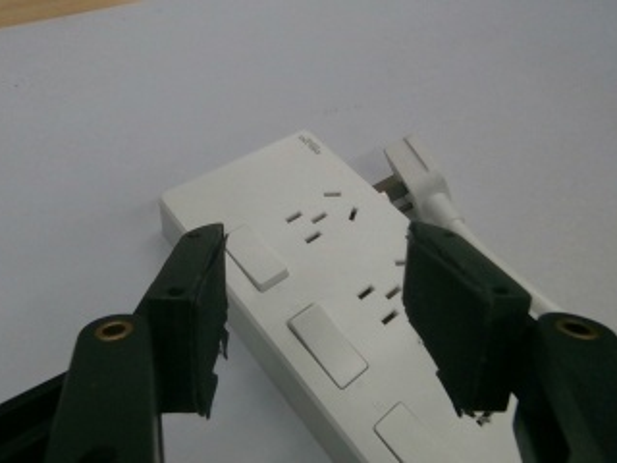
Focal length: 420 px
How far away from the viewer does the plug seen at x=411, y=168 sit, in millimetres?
That's 197 millimetres.

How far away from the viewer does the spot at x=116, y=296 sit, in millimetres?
That's 168 millimetres.

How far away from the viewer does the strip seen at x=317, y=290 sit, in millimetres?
That's 159 millimetres.

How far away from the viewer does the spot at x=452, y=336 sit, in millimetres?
That's 83 millimetres.

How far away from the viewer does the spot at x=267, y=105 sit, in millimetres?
That's 261 millimetres.

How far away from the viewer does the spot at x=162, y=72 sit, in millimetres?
That's 264 millimetres.

